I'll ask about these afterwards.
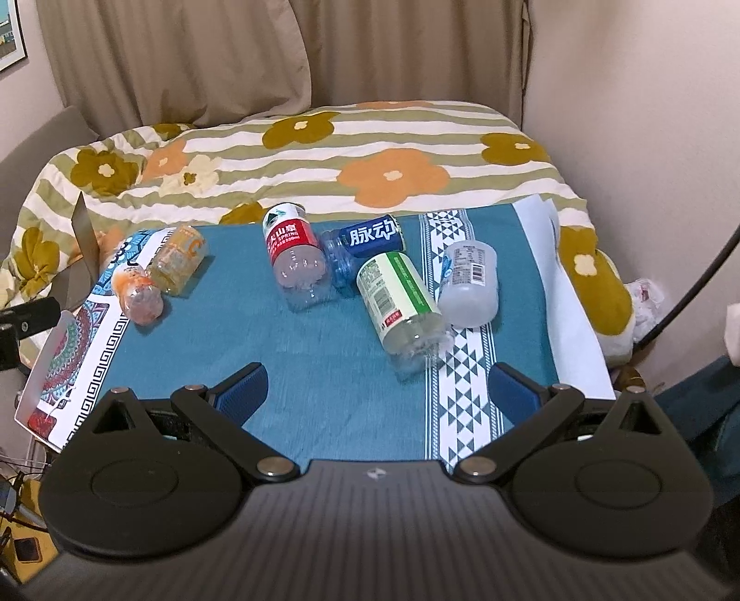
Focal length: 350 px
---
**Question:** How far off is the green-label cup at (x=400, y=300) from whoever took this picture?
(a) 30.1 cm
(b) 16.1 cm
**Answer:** (a)

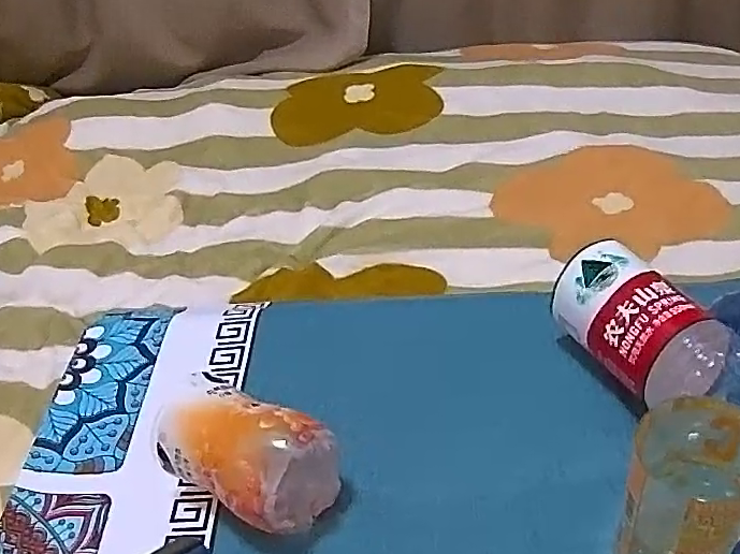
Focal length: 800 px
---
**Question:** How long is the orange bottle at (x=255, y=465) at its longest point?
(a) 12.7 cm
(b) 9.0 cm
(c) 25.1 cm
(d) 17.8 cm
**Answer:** (b)

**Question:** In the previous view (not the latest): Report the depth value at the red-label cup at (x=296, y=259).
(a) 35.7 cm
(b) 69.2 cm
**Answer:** (a)

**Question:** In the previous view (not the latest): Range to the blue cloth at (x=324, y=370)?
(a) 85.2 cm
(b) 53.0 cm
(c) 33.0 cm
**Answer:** (c)

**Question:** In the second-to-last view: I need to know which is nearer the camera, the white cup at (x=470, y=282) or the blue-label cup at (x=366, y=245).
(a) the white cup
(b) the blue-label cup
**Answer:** (a)

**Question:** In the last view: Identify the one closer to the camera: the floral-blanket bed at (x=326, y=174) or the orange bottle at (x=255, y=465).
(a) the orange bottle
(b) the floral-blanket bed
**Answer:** (a)

